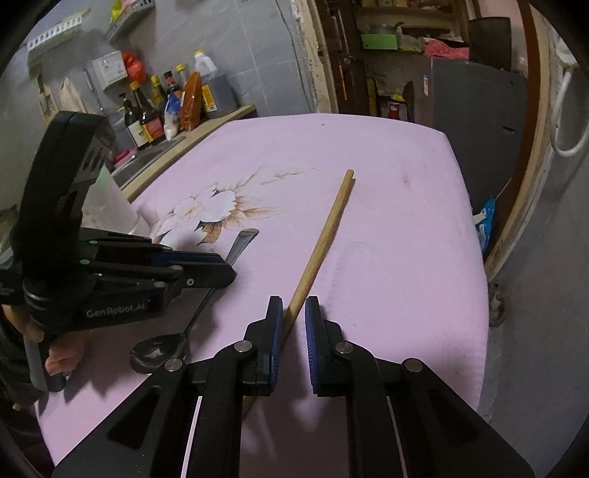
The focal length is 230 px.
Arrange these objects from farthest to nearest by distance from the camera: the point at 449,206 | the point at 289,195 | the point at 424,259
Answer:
the point at 289,195 > the point at 449,206 > the point at 424,259

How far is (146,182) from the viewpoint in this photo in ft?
1.269

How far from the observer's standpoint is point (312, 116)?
36.3 cm

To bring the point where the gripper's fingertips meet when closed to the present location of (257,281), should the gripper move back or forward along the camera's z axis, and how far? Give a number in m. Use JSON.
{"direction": "forward", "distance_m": 0.032}

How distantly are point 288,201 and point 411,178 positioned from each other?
0.126m

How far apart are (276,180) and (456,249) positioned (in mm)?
192

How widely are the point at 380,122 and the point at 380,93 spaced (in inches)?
61.98

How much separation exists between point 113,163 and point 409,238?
3.246ft

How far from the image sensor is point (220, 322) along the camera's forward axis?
0.144m

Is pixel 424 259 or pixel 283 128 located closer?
pixel 424 259

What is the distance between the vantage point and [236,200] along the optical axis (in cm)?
23.6

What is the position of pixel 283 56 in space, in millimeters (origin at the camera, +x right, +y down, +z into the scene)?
(-25, -540, 480)

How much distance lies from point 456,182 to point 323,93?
1.739 ft

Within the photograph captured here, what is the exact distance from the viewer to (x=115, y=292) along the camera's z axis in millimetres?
82

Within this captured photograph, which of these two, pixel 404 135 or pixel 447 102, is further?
pixel 447 102

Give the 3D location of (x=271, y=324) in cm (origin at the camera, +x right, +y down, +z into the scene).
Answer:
(-0.9, 3.6, 9.7)

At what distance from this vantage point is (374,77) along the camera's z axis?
4.315 feet

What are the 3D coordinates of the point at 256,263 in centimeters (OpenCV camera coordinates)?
(-2.8, 1.4, 17.3)

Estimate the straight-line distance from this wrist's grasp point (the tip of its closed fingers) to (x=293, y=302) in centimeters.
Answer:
0.8

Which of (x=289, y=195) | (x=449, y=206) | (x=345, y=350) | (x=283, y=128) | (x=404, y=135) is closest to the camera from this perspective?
(x=345, y=350)

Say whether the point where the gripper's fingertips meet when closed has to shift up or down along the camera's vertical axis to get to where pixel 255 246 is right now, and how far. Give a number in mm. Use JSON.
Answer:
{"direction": "up", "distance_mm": 36}

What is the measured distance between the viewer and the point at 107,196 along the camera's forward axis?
0.615 ft

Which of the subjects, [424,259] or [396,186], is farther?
[396,186]

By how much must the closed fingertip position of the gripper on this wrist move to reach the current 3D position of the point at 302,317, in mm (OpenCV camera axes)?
(5, 7, 3)

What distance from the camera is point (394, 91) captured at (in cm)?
133.6

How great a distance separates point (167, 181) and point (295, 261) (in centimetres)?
31.1

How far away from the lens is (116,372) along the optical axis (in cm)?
12.3
